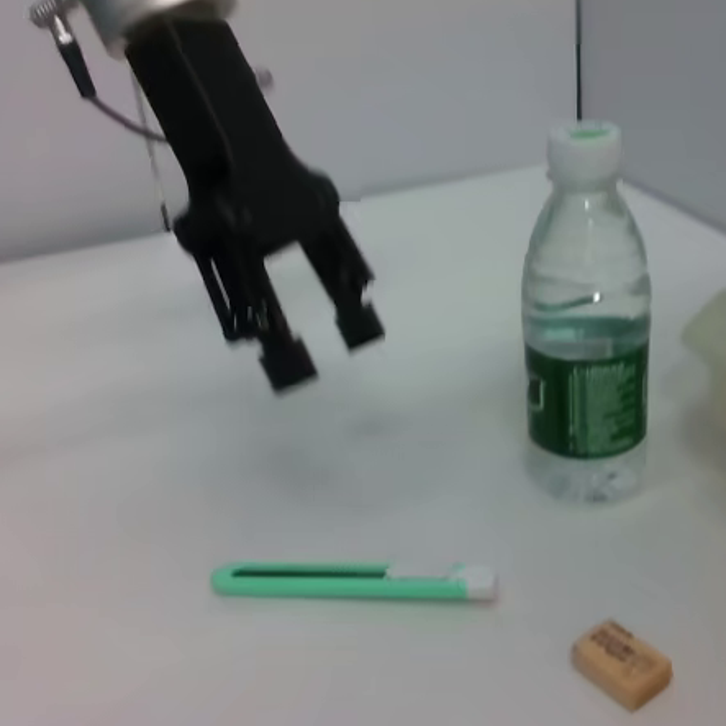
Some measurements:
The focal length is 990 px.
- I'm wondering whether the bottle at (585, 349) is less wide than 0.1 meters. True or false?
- True
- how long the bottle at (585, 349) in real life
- 0.180 meters
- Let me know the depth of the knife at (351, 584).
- 0.429 meters
